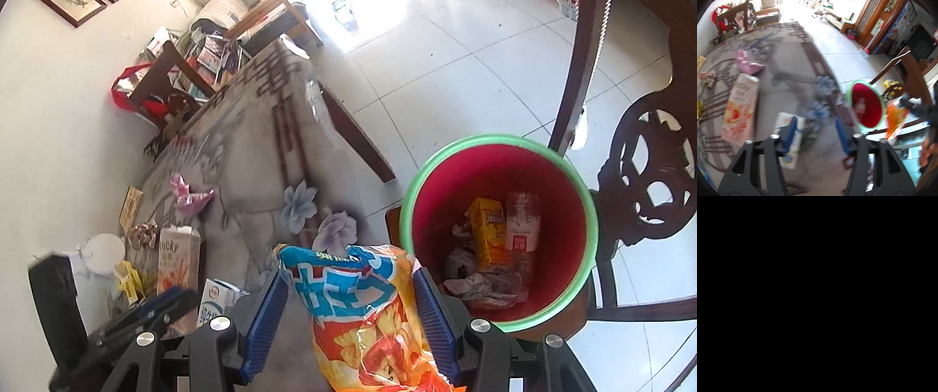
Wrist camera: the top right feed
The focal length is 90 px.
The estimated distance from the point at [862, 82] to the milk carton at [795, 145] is 0.42 meters.
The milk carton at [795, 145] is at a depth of 0.16 meters.
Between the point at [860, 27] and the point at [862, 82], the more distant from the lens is the point at [860, 27].
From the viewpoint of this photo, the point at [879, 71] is 1.68 meters away.
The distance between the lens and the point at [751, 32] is 0.33 meters.
